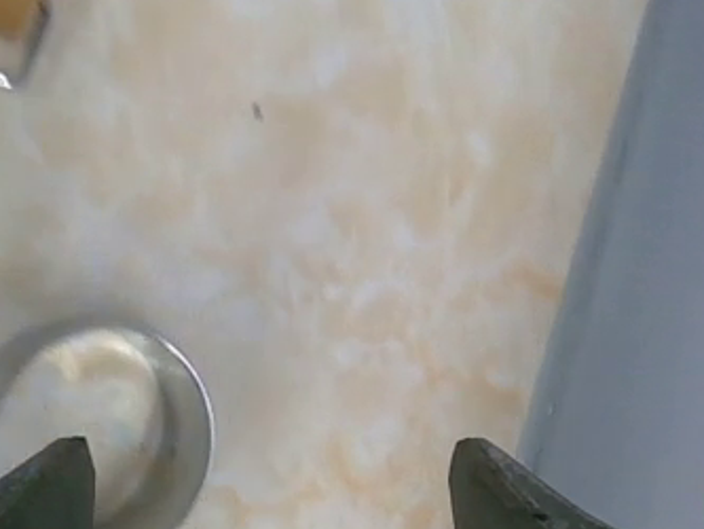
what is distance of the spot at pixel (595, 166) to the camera 41.0 cm, roughly.
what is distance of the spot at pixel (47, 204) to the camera 27.3 cm, roughly.
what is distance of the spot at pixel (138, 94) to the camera 28.9 cm, roughly.
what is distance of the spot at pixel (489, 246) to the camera 37.6 cm, roughly.
